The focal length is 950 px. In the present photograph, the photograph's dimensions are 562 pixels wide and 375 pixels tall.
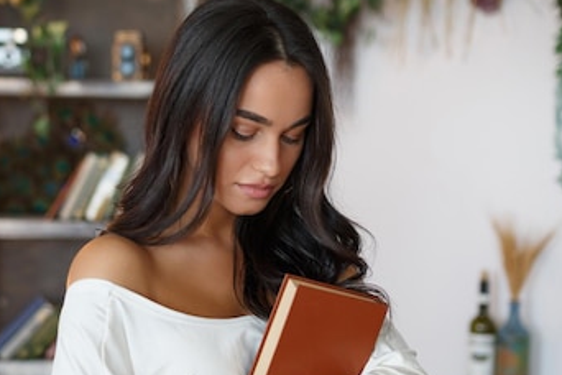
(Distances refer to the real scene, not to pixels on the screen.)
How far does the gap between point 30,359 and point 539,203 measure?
1.55 metres

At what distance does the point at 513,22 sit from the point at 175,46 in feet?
5.61

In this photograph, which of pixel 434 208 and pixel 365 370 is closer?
pixel 365 370

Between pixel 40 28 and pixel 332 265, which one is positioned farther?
pixel 40 28

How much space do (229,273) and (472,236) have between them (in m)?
1.55

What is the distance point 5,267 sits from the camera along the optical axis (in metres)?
3.10

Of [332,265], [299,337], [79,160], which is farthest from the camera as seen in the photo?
[79,160]

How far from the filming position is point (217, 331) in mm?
1249

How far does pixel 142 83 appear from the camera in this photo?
2.85 m

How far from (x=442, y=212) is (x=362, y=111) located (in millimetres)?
407

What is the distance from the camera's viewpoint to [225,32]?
1.21 m

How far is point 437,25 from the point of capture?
2.84m

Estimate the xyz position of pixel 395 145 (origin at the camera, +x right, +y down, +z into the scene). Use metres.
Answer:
(0.34, -0.13, 2.94)

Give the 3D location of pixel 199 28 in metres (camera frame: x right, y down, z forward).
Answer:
(-0.10, -0.20, 1.22)

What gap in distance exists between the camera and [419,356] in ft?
9.50

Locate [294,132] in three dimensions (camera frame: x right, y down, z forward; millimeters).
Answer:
(18, -73, 1278)

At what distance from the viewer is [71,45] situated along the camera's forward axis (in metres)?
3.02

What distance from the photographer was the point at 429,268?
113 inches

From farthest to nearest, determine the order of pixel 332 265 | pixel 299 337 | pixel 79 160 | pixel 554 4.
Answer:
pixel 79 160 → pixel 554 4 → pixel 332 265 → pixel 299 337

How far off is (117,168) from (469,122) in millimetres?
1042

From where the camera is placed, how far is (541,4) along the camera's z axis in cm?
268

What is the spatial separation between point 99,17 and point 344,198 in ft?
3.28
